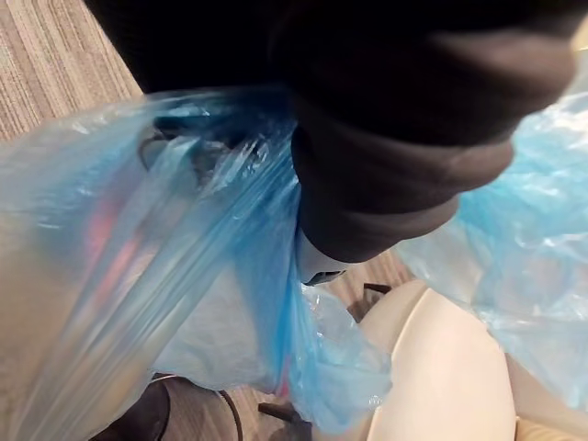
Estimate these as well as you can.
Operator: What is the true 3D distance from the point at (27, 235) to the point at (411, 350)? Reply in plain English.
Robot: I get 60.2 centimeters.
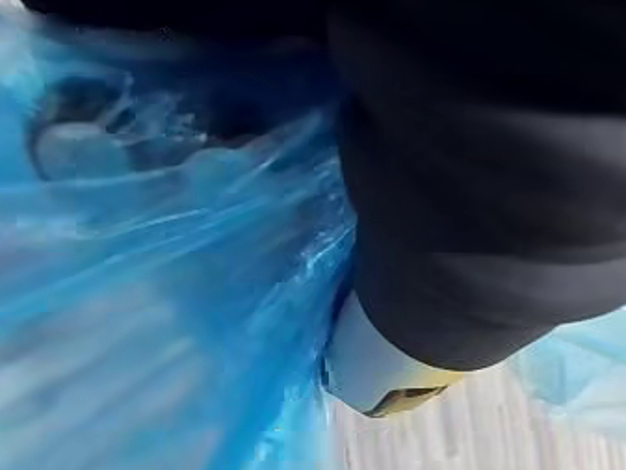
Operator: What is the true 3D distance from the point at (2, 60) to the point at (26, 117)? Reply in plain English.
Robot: I get 1.4 centimeters.
